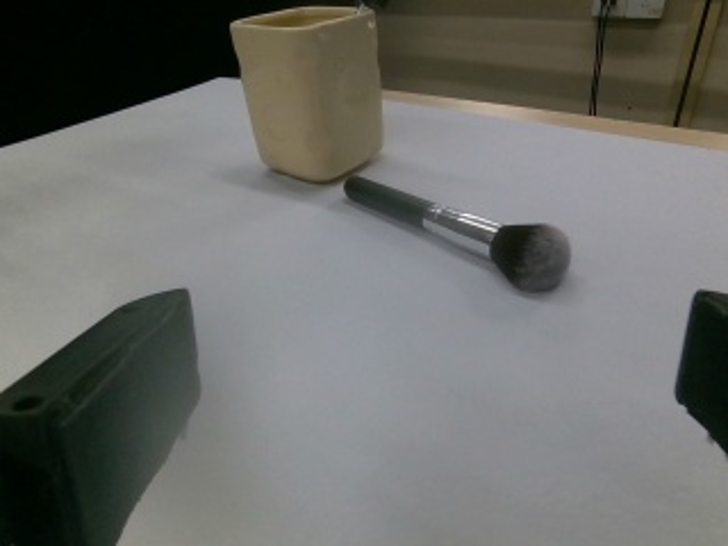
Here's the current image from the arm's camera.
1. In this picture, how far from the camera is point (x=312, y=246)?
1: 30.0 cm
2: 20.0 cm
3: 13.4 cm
1
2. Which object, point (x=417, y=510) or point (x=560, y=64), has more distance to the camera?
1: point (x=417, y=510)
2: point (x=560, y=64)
2
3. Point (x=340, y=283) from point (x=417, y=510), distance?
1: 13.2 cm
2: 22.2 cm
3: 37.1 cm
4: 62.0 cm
1
